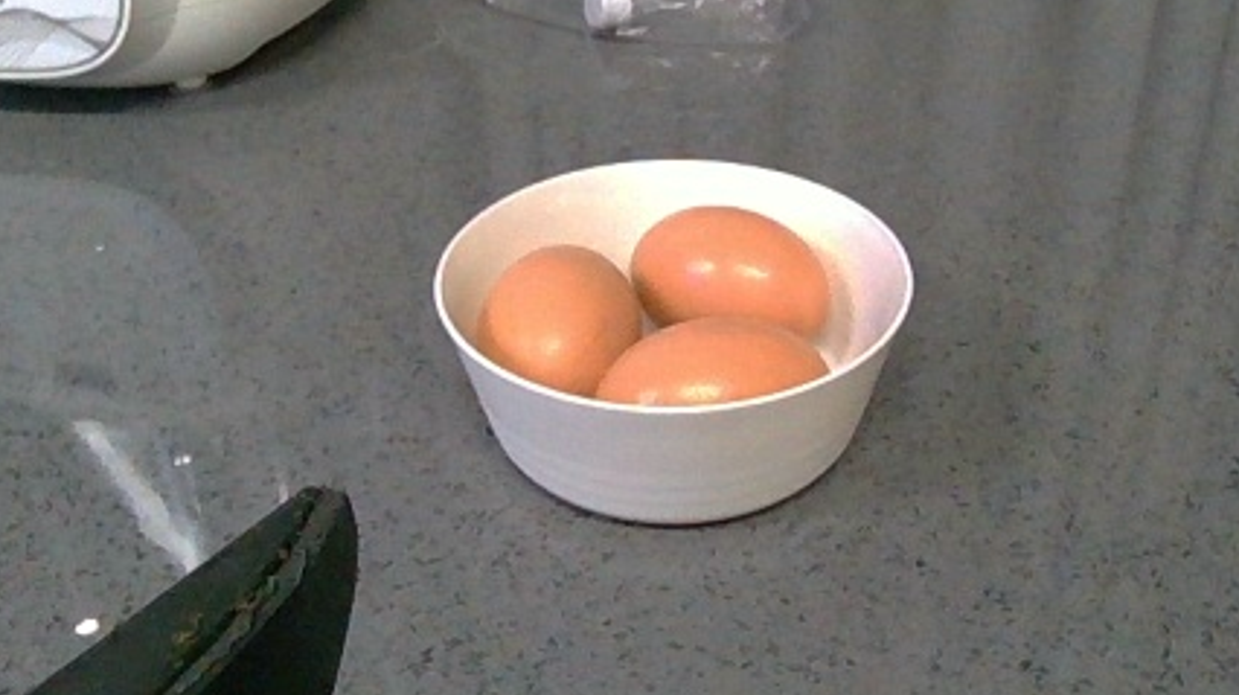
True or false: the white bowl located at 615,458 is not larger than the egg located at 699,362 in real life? false
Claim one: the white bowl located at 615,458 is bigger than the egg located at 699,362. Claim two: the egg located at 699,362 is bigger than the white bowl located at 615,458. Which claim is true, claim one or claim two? claim one
